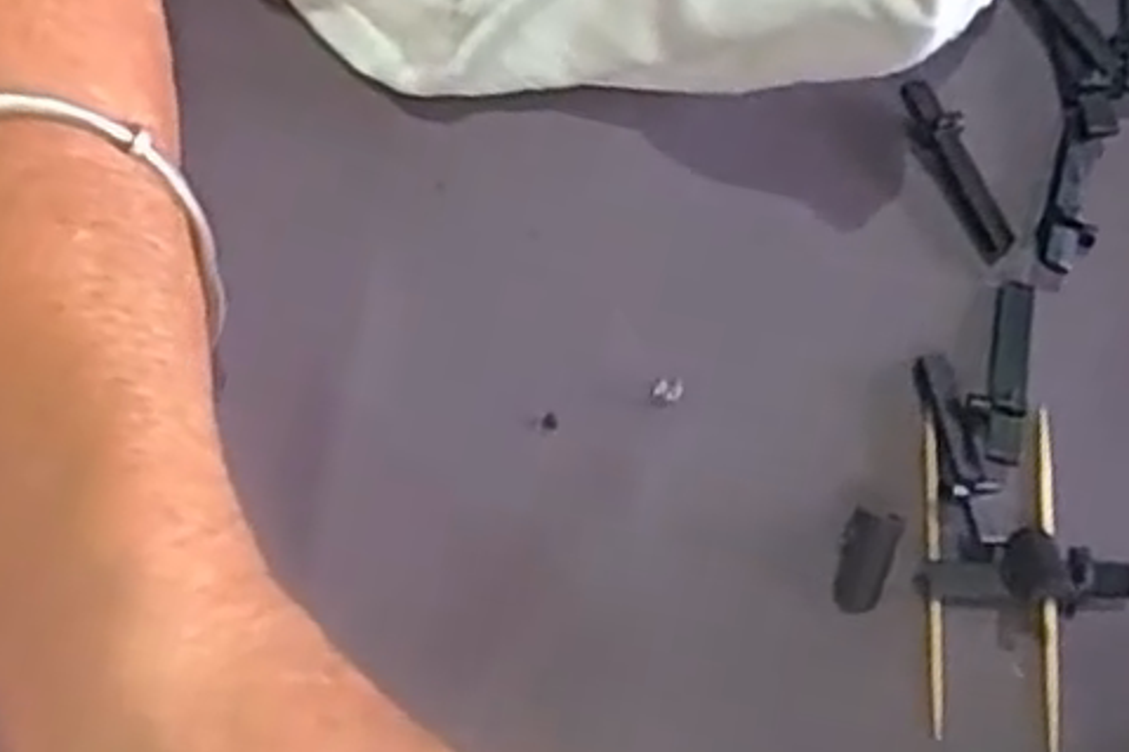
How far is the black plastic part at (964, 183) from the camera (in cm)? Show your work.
Endpoints: (910, 79), (995, 264)
True size ≈ 3.8 cm
Size in the image = √((995 − 910)² + (264 − 79)²) = 204 px
Focal length ≈ 1440 px
Distance from the camera = focal length × true size / size in the image = 1440 × 3.8 / 204 = 26.8 cm
